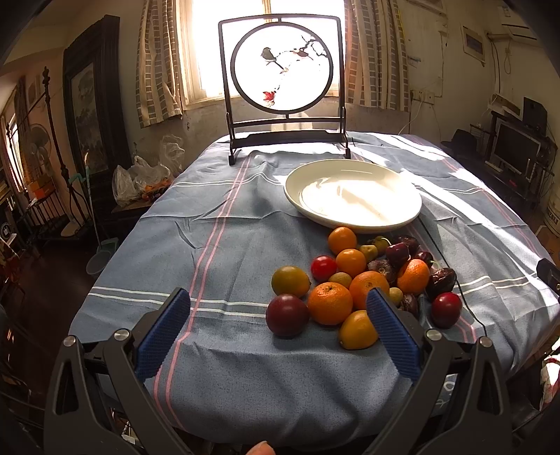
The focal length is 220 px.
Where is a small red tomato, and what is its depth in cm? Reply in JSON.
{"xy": [323, 266], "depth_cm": 24.1}
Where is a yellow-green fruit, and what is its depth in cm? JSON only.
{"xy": [356, 334], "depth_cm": 16.4}
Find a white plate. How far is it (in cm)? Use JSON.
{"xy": [362, 196], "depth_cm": 38.6}
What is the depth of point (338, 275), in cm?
22.8
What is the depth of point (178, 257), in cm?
29.3
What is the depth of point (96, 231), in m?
1.266
